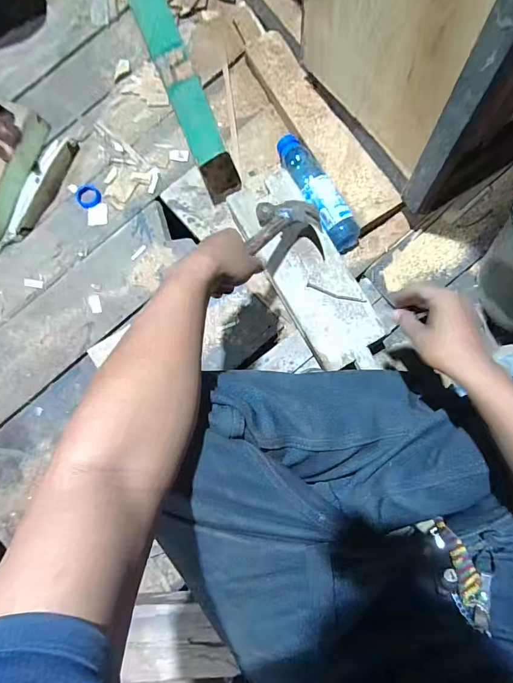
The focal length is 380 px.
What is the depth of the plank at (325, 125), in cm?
67.9
